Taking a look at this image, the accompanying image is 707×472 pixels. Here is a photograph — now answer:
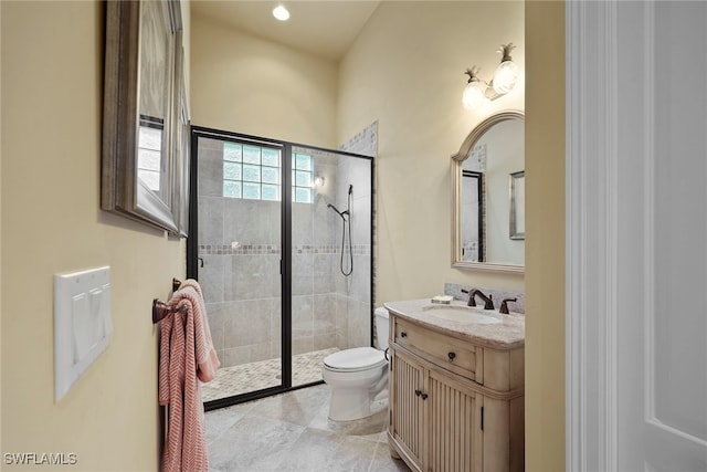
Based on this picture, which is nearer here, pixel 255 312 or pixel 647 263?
pixel 647 263

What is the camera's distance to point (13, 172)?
26 cm

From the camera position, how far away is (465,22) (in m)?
1.90

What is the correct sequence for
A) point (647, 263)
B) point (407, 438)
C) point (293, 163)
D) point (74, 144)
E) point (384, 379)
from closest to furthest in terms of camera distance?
point (74, 144) → point (647, 263) → point (407, 438) → point (384, 379) → point (293, 163)

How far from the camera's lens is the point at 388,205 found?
2678mm

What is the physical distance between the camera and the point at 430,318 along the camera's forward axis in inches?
57.7

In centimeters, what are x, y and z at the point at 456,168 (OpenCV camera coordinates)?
(65, -42, 196)

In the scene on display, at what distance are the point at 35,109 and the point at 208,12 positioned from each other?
3326 millimetres

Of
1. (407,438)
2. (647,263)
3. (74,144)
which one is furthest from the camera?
(407,438)

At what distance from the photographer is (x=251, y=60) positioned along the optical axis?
3.11 meters

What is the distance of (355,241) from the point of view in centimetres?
309

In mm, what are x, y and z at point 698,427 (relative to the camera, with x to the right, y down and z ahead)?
(671, 372, 611)

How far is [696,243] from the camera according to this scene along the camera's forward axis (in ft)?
2.01

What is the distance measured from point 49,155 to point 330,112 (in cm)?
349

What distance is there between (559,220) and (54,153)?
0.88m

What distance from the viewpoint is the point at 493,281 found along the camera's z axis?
1.73 m

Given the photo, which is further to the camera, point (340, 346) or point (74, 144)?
point (340, 346)

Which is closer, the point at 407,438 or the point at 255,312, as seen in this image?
the point at 407,438

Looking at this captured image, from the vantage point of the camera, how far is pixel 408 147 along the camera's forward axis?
2424mm

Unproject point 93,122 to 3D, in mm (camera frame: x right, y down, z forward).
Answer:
(-330, -144, 399)

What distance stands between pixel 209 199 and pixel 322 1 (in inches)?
76.4

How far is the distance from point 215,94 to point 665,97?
3175 millimetres

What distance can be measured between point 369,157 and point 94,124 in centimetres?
257
